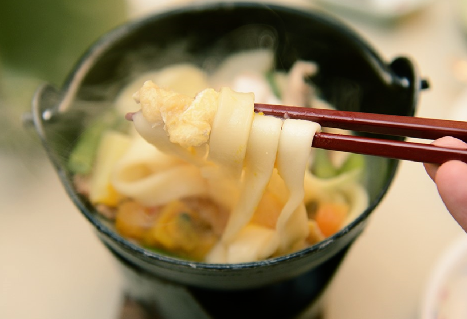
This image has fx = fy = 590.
Which one's nearer, the leafy green vegetable at column 92, row 142 or the point at column 92, row 32? Answer in a sentence.
Answer:
Checking the leafy green vegetable at column 92, row 142 against the point at column 92, row 32, the one with less depth is the leafy green vegetable at column 92, row 142.
Which of the carrot slice at column 330, row 217 and the flat wide noodle at column 294, row 178 is the camera farther from? Answer in a sentence.
Answer:
Of the carrot slice at column 330, row 217 and the flat wide noodle at column 294, row 178, the more remote from the camera is the carrot slice.
The point at column 351, row 75 is further than the point at column 268, row 213 by how much? [centimetres] Answer in a sentence.
Answer:
Along the viewing axis, the point at column 351, row 75 lies beyond the point at column 268, row 213 by 5.7 cm.
From the camera, how far is the point at column 47, row 223? [centimetres] Answer in a sentence.
Answer:
From the lens, the point at column 47, row 223 is about 36.9 cm away.
How far is the kabocha pumpkin chunk at column 182, row 232 from the flat wide noodle at column 294, row 178? [centimetres] Answer in a sentence.
Answer:
Measured point to point, the kabocha pumpkin chunk at column 182, row 232 and the flat wide noodle at column 294, row 178 are 6.5 cm apart.
how far away is the kabocha pumpkin chunk at column 182, row 232 from the camera in this shot
[centimetres] Answer in a sentence.
Answer:
The kabocha pumpkin chunk at column 182, row 232 appears at a camera distance of 27.4 cm.
